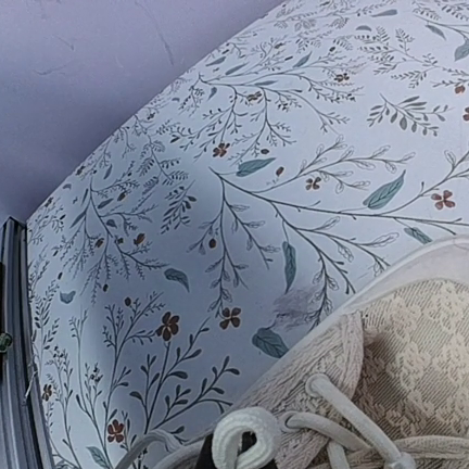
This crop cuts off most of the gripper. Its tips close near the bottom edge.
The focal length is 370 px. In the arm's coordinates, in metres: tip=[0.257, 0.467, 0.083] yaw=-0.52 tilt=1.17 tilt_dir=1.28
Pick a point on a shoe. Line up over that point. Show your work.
Shoe: pixel (445, 393)
Going straight down, the gripper lands at: (316, 465)
Error right in the image ≈ 0.060 m
Error up in the image ≈ 0.010 m
Image right, in the arm's axes = (cos(yaw), sin(yaw)) = (cos(-0.52), sin(-0.52)) = (0.868, -0.497)
Image up, in the arm's axes = (-sin(yaw), cos(yaw)) = (0.497, 0.868)
Move = error right × image right + error up × image up = 0.060 × (0.868, -0.497) + 0.010 × (0.497, 0.868) = (0.057, -0.021) m
Goal = tip + move = (0.257, 0.467) + (0.057, -0.021) = (0.314, 0.446) m
Distance to move = √(0.057² + (-0.021)²) = 0.061 m
Lined up to begin with (within 0.02 m)? 0.061 ≥ 0.02, so no
